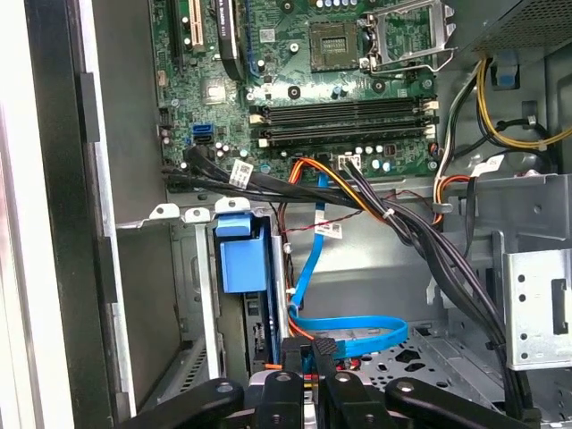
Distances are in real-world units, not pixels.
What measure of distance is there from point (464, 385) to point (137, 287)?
22.7 centimetres

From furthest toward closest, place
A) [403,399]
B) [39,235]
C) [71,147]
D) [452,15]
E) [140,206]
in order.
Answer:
[39,235] → [452,15] → [140,206] → [71,147] → [403,399]

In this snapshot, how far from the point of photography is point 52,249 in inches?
6.32

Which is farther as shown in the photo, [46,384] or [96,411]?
[46,384]

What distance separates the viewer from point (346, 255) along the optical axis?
0.337 metres

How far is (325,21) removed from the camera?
1.010 feet

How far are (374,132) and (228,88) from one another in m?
0.132

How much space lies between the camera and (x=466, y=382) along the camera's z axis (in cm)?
23.0

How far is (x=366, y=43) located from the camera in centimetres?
31.0

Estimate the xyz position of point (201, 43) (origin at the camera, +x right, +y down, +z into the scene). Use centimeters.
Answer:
(-6.9, -14.6, 29.4)

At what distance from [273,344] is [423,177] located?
21.5cm

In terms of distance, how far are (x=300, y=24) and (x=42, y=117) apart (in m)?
0.232

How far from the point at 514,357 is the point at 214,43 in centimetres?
31.4

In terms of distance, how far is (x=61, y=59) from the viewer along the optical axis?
156 millimetres

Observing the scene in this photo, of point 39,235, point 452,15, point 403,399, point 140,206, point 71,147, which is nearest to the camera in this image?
point 403,399

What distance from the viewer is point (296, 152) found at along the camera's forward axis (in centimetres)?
31.1

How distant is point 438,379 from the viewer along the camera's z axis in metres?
0.251

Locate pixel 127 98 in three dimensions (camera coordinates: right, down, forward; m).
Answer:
(-0.108, -0.082, 0.242)

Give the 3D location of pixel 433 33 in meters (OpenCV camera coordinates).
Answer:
(0.127, -0.157, 0.298)

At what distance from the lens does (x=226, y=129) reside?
1.022ft

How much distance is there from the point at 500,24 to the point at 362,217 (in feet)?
0.587

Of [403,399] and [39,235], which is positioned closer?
[403,399]
